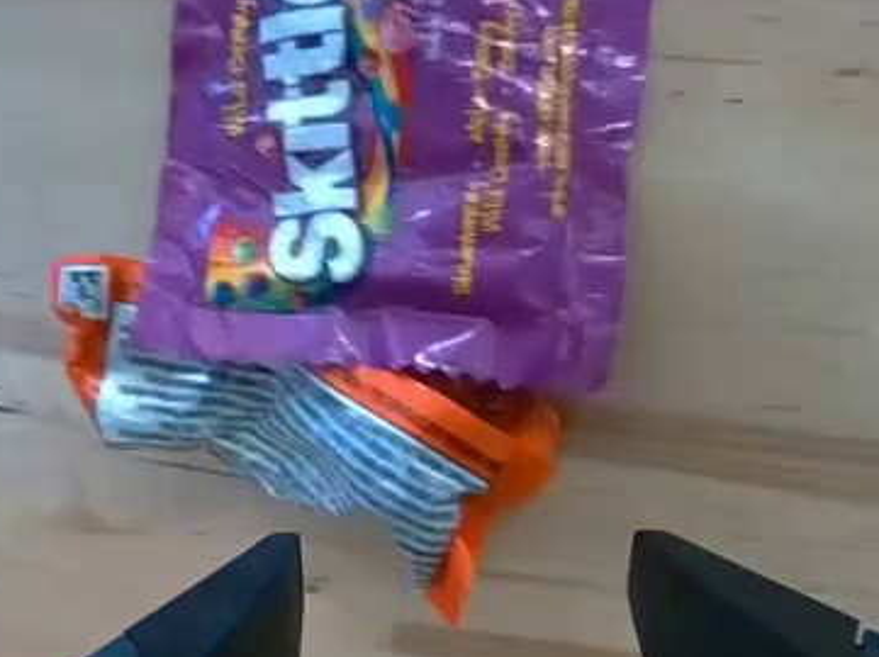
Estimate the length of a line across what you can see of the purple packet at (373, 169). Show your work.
Physical size ≈ 7.1 cm
Edges: (168, 151), (627, 193)
Size in pixels = √((627 - 168)² + (193 - 151)²) = 461 px
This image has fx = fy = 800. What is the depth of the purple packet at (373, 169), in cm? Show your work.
Depth = focal length × physical size / size in pixels = 800 × 7.1 / 461 = 12.3 cm
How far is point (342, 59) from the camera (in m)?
0.12
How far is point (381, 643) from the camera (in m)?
0.15
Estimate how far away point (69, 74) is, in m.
0.13
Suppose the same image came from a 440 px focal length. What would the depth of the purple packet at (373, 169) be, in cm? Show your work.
Depth = focal length × physical size / size in pixels = 440 × 7.1 / 461 = 6.8 cm
